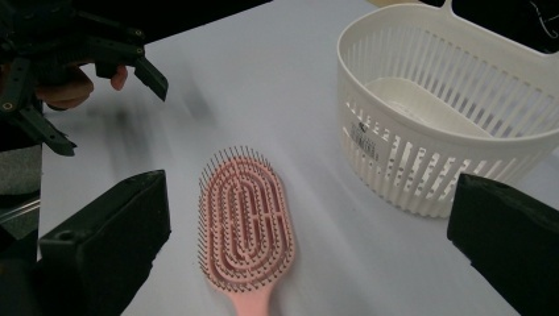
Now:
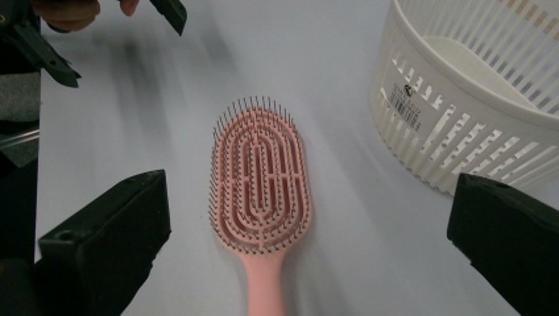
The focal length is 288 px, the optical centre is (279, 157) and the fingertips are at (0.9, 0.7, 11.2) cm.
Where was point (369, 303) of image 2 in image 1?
out of view
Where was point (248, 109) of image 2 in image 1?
[229, 159]
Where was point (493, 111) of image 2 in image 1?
[428, 137]
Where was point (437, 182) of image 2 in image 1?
[406, 205]
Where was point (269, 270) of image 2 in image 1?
[257, 306]
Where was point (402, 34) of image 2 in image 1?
[348, 82]
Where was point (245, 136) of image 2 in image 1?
[229, 183]
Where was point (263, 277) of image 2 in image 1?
[252, 312]
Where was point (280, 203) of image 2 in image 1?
[264, 241]
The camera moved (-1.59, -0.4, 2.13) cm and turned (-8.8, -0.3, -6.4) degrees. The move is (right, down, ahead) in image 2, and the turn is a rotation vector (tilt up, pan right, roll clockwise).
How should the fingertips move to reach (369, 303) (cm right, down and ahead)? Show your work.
Match in image 1: out of view, so can't triangulate
Depth by eye: about 18.0 cm
Right of the camera = (x - centre x) * depth / focal length = (369 - 279) * 18.0 / 288 = 5.6 cm
Down from the camera = (y - centre y) * depth / focal length = (303 - 157) * 18.0 / 288 = 9.1 cm
From the fingertips = (right, down, depth) - fingertips = (5.6, 9.1, 18.0) - (0.9, 0.7, 11.2) = (4.7, 8.4, 6.8) cm
Is that point where the fingertips would close? no
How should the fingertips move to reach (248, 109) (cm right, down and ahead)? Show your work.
Match in image 1: (229, 159)
Lens distortion: small
Without the rotation = (229, 159) rotated by (8.8, 0.3, 6.4) degrees = (233, 109)
Parallax in x = 233 - 248 = -15 px
Pixels from centre = 233 - 279 = -46 px
Depth = (focal length * move right - pixels from centre * move ahead) / parallax = (288 * (-1.59) - (-46) * 2.13) / (-15) = (-457.92 - (-97.98)) / (-15) = -359.94 / (-15) = 24.0 cm
Right of the camera = (x - centre x) * depth / focal length = (248 - 279) * 24.0 / 288 = -2.6 cm
Down from the camera = (y - centre y) * depth / focal length = (109 - 157) * 24.0 / 288 = -4.0 cm
From the fingertips = (right, down, depth) - fingertips = (-2.6, -4.0, 24.0) - (0.9, 0.7, 11.2) = (-3.5, -4.7, 12.8) cm
Is that point where the fingertips would close? no
